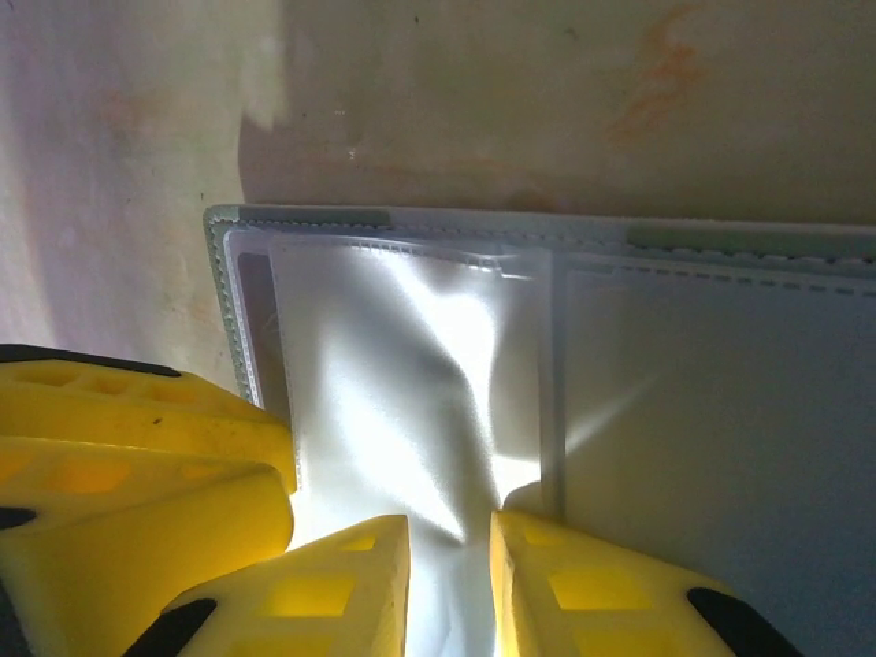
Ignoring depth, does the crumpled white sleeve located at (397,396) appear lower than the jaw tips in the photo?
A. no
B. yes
A.
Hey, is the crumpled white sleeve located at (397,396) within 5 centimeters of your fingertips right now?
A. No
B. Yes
B.
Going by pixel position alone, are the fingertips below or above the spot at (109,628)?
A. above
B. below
A.
